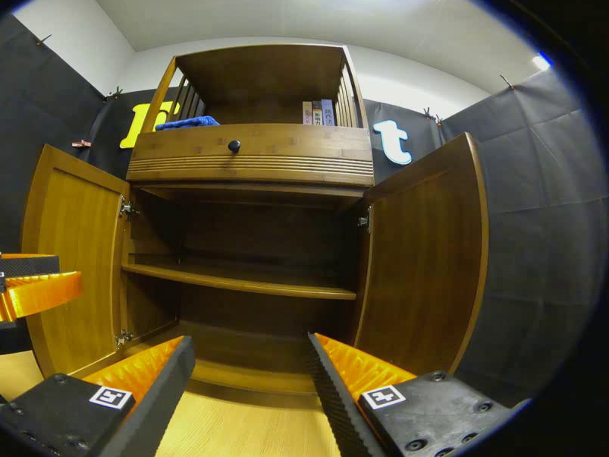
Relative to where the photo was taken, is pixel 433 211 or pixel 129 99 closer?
pixel 433 211

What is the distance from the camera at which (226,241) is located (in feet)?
2.673

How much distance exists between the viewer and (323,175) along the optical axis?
1.514 feet

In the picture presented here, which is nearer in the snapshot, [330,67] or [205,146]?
[205,146]

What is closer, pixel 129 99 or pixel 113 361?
pixel 113 361

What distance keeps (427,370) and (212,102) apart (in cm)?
118.7

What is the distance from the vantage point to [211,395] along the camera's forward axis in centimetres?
43.7

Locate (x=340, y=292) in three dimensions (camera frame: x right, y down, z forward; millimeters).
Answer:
(76, 142, 466)

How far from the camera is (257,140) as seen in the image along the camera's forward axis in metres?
0.474

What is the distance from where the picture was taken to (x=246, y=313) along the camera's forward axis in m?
0.794

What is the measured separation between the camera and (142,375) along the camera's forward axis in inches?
3.00

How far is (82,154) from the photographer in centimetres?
75.5

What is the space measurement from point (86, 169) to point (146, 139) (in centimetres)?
21.2

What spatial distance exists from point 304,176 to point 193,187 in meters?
0.233

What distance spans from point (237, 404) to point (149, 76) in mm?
2303

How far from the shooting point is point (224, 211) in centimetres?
83.0

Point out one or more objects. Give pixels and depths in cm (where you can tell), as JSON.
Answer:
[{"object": "light wood floor", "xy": [233, 450]}, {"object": "small dark knob", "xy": [234, 146], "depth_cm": 44.9}, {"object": "blue cloth", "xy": [187, 122], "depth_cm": 51.7}]

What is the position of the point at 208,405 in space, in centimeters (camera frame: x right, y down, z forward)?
(-19.0, 47.9, 39.5)
